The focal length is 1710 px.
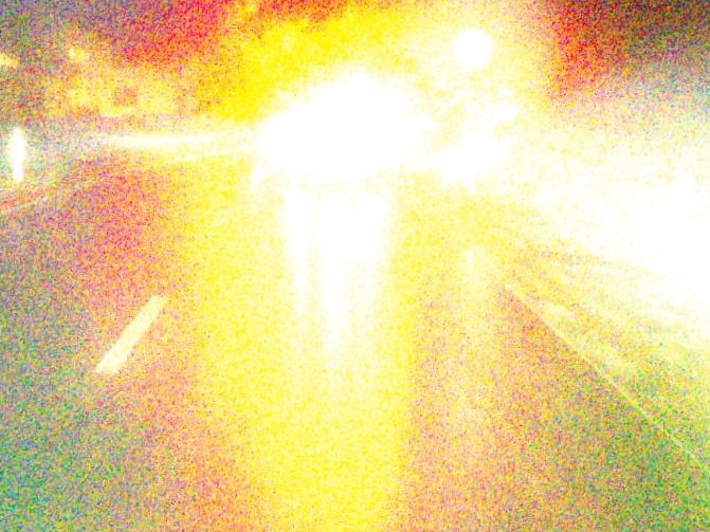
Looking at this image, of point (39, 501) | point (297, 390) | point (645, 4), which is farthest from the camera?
point (645, 4)

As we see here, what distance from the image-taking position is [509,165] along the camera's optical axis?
102 ft

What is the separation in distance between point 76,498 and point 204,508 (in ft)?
1.66

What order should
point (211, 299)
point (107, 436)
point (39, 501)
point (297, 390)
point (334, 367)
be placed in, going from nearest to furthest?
point (39, 501) → point (107, 436) → point (297, 390) → point (334, 367) → point (211, 299)

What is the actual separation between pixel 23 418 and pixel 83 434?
0.48 m

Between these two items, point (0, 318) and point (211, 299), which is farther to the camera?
point (211, 299)

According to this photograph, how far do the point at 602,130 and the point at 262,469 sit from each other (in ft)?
71.5

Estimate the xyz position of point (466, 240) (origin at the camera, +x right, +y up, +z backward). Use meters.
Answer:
(2.04, 0.45, -31.48)

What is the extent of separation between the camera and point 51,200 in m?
27.5

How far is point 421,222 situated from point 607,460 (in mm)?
23688

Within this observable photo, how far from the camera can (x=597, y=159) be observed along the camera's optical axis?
26.2m

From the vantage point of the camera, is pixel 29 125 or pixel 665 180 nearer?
pixel 665 180

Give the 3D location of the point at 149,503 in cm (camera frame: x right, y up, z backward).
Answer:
(-80, -87, -672)

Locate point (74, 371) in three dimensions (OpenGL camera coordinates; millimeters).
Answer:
(-1636, -582, -10027)

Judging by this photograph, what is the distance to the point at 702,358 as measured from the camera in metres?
10.2

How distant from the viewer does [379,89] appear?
102ft

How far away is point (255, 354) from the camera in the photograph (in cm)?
1091

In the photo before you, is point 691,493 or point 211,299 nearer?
point 691,493

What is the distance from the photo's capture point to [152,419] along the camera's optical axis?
860 centimetres

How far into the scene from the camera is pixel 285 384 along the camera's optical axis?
953cm

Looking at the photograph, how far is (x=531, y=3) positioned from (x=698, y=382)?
2218 centimetres

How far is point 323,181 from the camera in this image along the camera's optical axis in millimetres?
32444

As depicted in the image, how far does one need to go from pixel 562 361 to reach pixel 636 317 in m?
0.97
